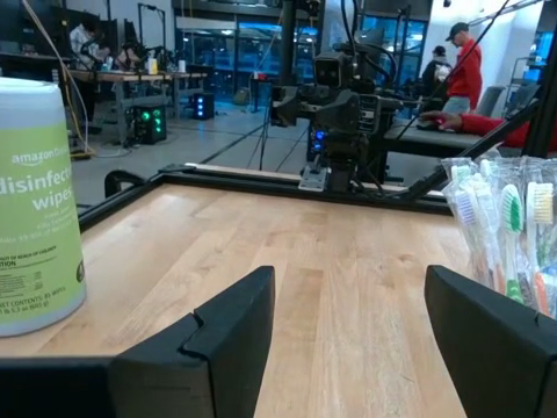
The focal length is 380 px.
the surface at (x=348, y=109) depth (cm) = 55
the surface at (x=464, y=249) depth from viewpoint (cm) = 59
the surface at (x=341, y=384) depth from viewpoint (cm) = 31
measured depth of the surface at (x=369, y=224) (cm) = 67
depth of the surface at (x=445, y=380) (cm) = 32
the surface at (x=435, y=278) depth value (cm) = 9
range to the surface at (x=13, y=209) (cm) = 32
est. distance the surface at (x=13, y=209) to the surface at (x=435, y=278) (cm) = 34
